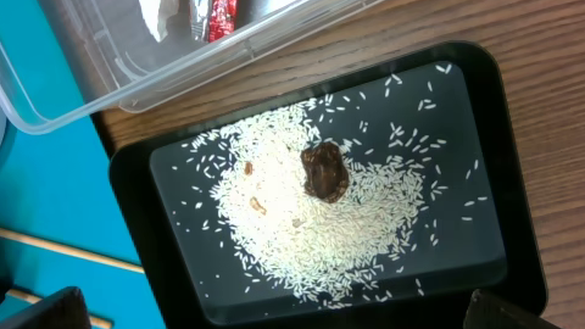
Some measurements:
The spot at pixel <241, 243> or the black tray at <516, 251>, which one's closer? Reply in plain English.
In this photo, of the black tray at <516, 251> and the spot at pixel <241, 243>, the one closer to the camera is the black tray at <516, 251>.

What is the depth value of the spot at pixel <339, 311>? Reply in plain English.
The distance between the lens and the spot at pixel <339, 311> is 320 mm.

How much distance separates the camera from the spot at pixel <63, 71>? Reply in plain English.
The depth of the spot at pixel <63, 71> is 321 mm.

Tell me the distance between the black tray at <516, 251> and the spot at pixel <17, 10>. Reply in plain English.
From the black tray at <516, 251> to the spot at pixel <17, 10> it is 431 mm.

Find the distance between the spot at pixel <411, 177> and the camera. Reply in plain English.
As far as I can tell, the spot at pixel <411, 177> is 287 mm from the camera.

